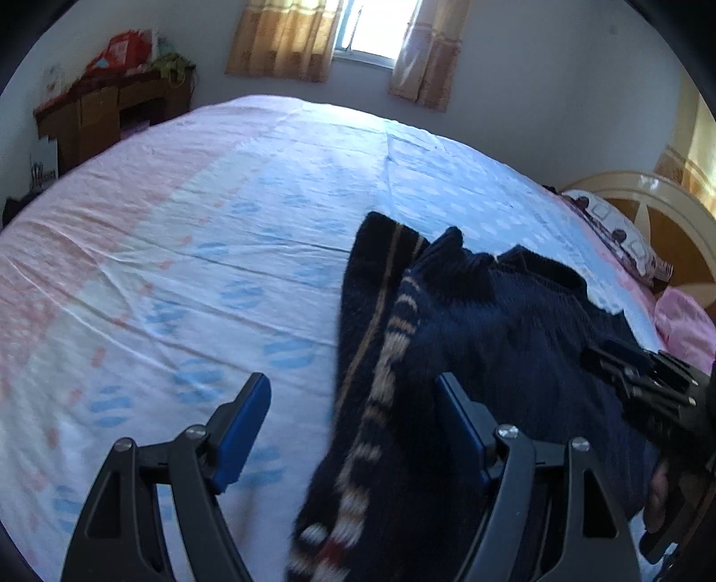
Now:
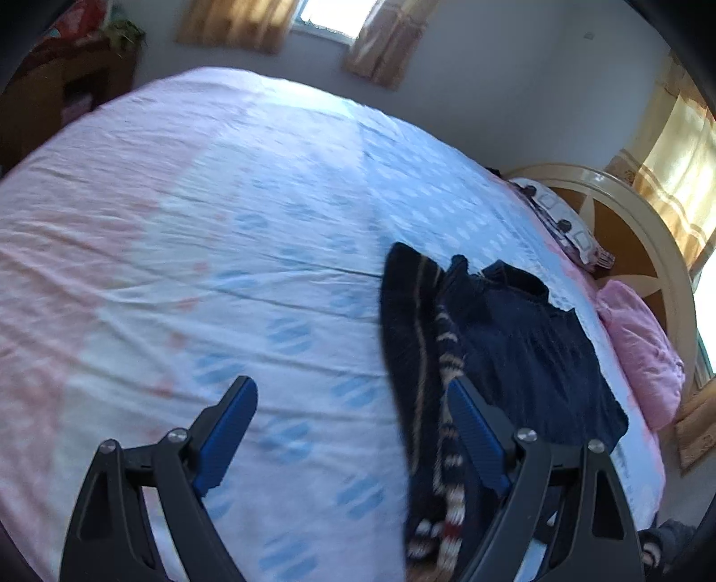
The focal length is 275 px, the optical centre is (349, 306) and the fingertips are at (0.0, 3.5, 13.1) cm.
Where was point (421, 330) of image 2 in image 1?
[383, 298]
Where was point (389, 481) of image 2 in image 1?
[296, 461]
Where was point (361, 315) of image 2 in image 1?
[325, 286]
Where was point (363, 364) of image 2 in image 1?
[310, 330]
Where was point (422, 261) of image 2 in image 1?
[397, 229]
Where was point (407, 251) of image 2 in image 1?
[380, 220]
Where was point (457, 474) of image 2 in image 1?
[362, 472]
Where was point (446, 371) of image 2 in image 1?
[387, 335]
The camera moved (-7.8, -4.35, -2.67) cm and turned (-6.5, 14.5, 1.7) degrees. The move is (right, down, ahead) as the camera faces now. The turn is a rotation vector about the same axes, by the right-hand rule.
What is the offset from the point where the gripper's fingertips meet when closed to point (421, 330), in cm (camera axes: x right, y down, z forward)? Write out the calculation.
Match in image 1: (383, 298)
Lens distortion: small
Without the rotation = (383, 298) rotated by (6.5, -14.5, -1.7) degrees = (312, 266)
Shift in x = 312 - 421 = -109 px
Pixels from centre = 312 - 349 = -37 px
Depth = (focal length * move right - pixels from centre * move ahead) / shift = (275 * (-7.8) - (-37) * (-2.67)) / (-109) = (-2145 - 98.79) / (-109) = -2243.79 / (-109) = 20.6 cm
Right of the camera = (x - centre x) * depth / focal length = (421 - 349) * 20.6 / 275 = 5.4 cm
Down from the camera = (y - centre y) * depth / focal length = (330 - 306) * 20.6 / 275 = 1.8 cm
Offset = (right, down, depth) - fingertips = (5.4, 1.8, 20.6) - (0.0, 3.5, 13.1) = (5.4, -1.7, 7.5) cm
Between the fingers? no
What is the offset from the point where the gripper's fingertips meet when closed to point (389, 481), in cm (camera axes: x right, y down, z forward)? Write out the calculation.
Match in image 1: (296, 461)
Lens distortion: too large to triangulate
Estimated depth ≈ 14.3 cm
Right of the camera ≈ 2.5 cm
Down from the camera ≈ 10.7 cm
Offset = (right, down, depth) - fingertips = (2.5, 10.7, 14.3) - (0.0, 3.5, 13.1) = (2.5, 7.2, 1.2) cm
Between the fingers? no
